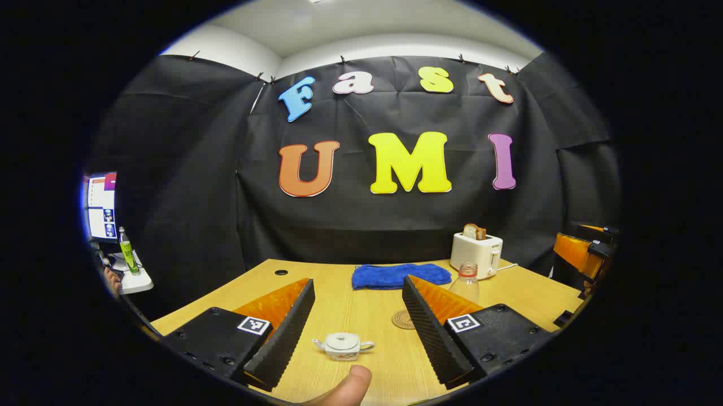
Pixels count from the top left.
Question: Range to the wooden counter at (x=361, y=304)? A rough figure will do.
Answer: roughly 16 inches

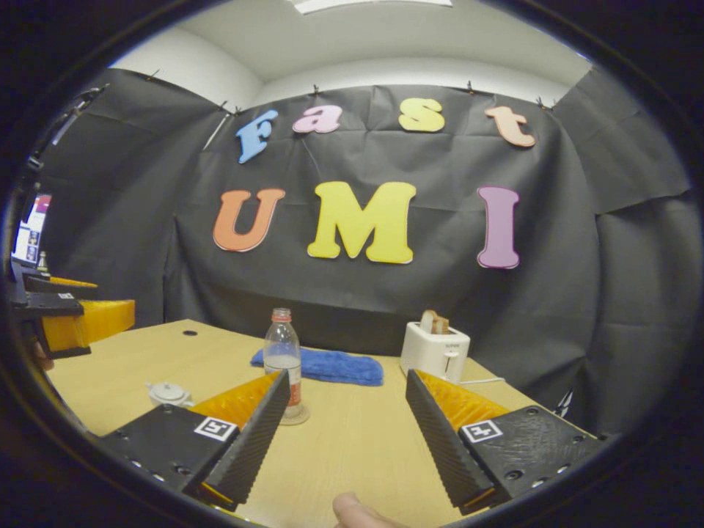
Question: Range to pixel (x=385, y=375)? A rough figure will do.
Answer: roughly 23 inches

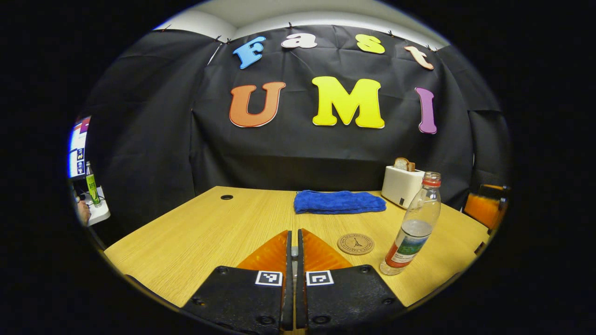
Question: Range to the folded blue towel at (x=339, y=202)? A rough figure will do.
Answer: roughly 19 inches

